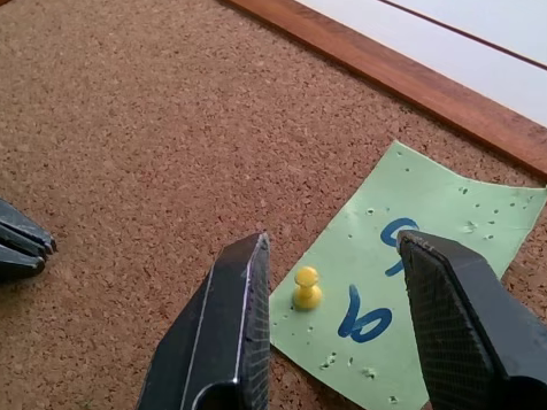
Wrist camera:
- Taking 6cm as the threshold, is the yellow pushpin near (308, 287) beyond it from the camera?
= yes
- Could you estimate how far the green note near (380, 288) is from the camera in centimeters? Digits only.
= 12.7
- In three-dimensional space, how far apart are the green note near (380, 288) and the yellow pushpin near (308, 287) in centimeters? Digits only.
= 2.1
- Let me know the depth of the spot at pixel (187, 85). Give it in centimeters. Digits only.
= 18.9
- depth check: the spot at pixel (106, 323) vs the spot at pixel (278, 97), which is farther
= spot at pixel (278, 97)
- What is the distance between the spot at pixel (187, 85) and the spot at pixel (278, 97), measured point to point in centimeters? Digits only.
= 4.0
- Which is farther from the spot the photo was taken from, the spot at pixel (224, 267) or the spot at pixel (268, 162)?
= spot at pixel (268, 162)
- I want to know how far the spot at pixel (106, 323) is from the spot at pixel (268, 162). Give it in centimeters. Digits only.
= 7.4
